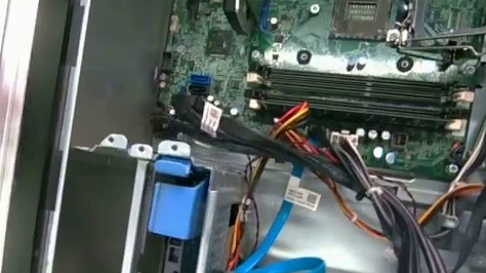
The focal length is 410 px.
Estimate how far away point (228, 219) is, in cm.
25.8
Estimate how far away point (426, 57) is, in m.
0.30
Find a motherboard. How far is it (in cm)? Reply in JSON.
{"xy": [372, 28], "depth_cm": 30.9}
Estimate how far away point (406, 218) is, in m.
0.24
